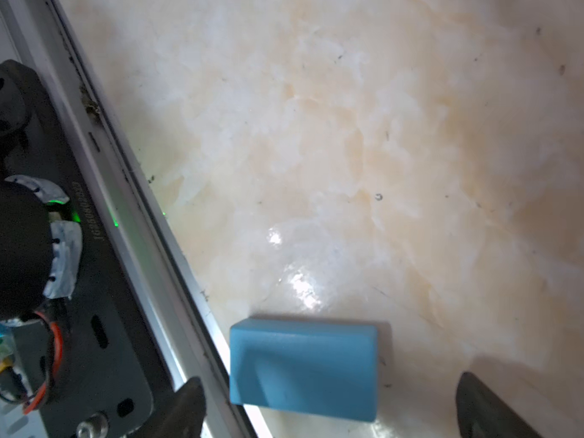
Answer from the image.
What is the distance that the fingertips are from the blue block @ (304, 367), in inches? It measures 0.5 in.
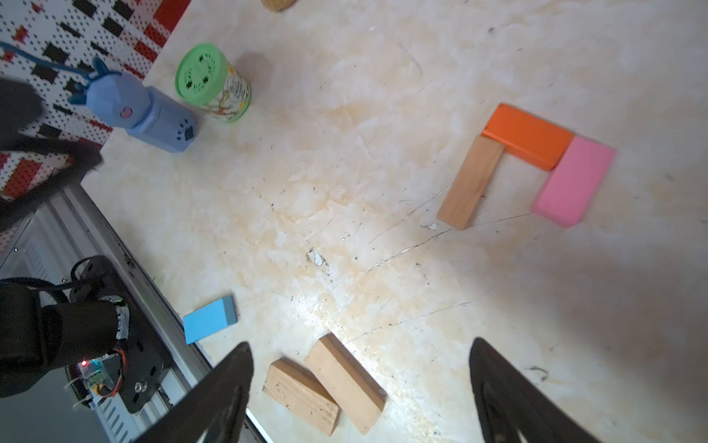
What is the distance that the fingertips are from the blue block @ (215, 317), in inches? It measures 9.2 in.
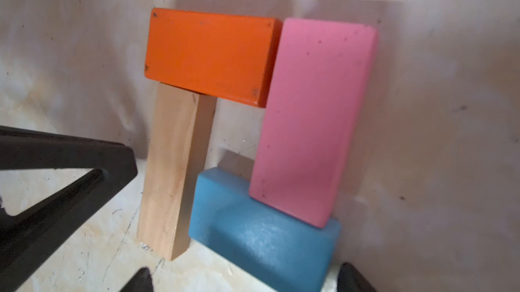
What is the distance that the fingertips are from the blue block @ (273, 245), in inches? It measures 0.7 in.
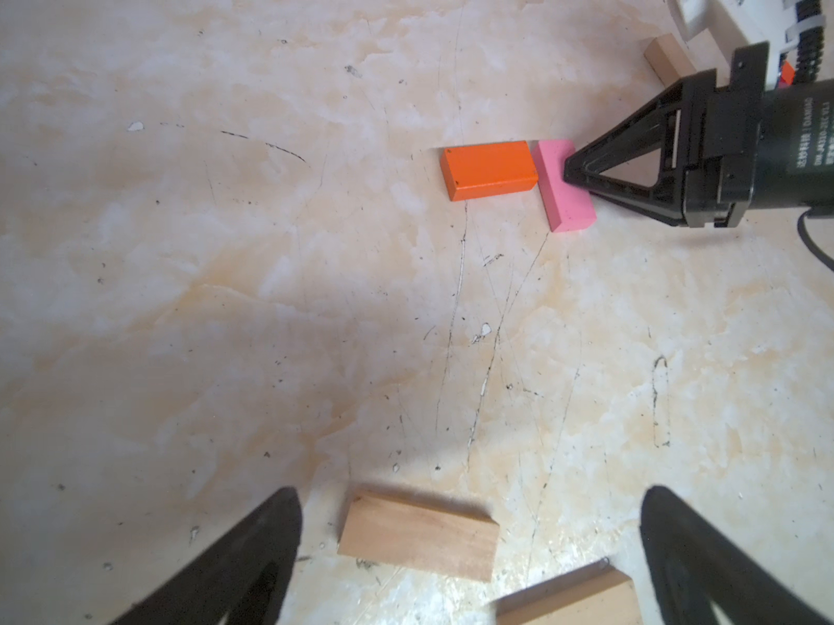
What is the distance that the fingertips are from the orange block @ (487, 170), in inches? It measures 7.4 in.
